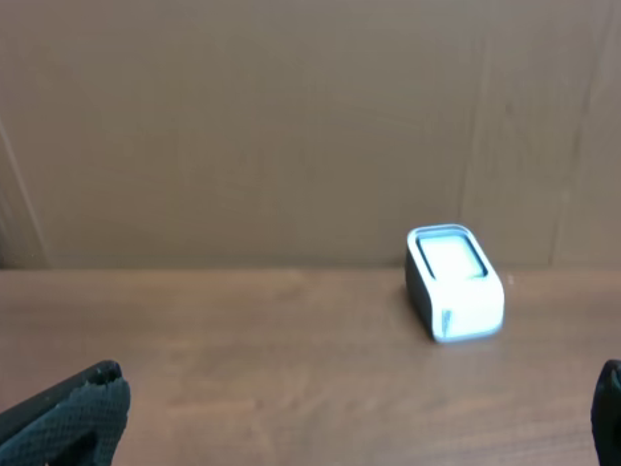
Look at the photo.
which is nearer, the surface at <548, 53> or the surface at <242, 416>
surface at <242, 416>
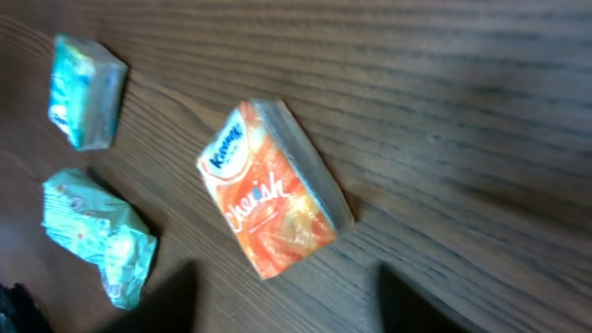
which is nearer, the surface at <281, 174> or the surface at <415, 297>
surface at <415, 297>
